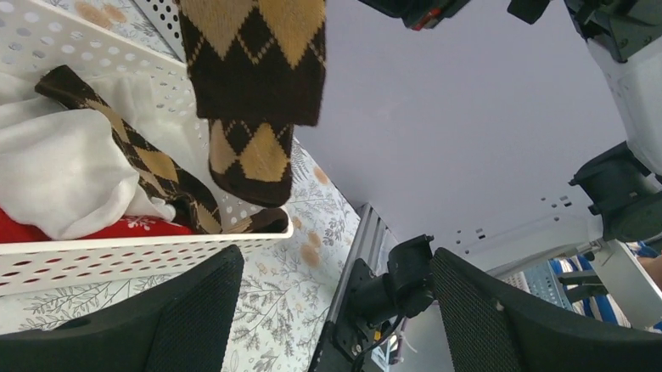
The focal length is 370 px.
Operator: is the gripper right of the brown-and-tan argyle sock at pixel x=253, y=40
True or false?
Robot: True
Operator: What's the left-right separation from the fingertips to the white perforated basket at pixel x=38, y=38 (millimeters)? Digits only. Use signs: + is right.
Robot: -243
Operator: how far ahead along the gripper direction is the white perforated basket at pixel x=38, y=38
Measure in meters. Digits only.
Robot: 0.207
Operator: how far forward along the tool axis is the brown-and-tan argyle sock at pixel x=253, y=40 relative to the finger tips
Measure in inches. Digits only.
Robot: 4.0
